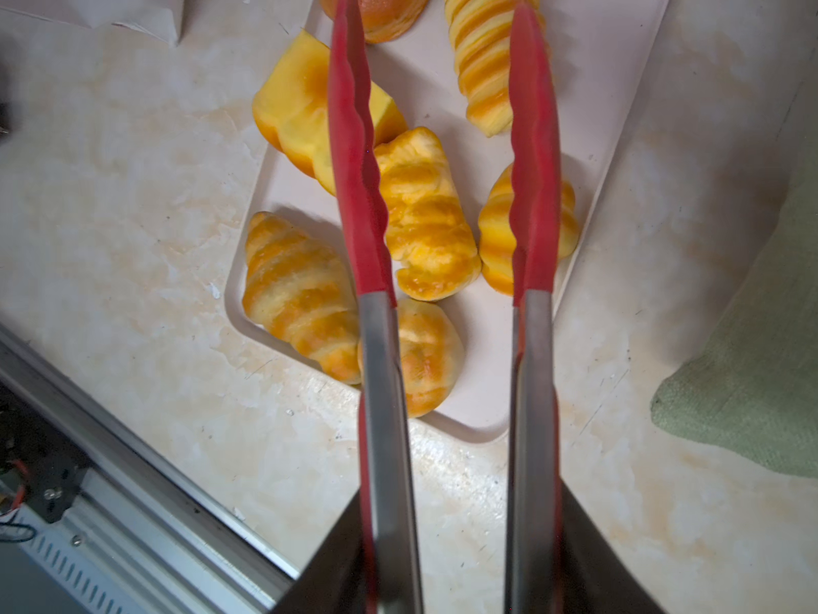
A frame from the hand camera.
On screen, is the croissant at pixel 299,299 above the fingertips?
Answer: yes
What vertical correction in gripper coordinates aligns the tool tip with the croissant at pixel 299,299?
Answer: down: 2.3 cm
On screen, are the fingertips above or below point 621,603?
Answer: above
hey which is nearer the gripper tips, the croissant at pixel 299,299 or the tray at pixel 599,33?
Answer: the croissant
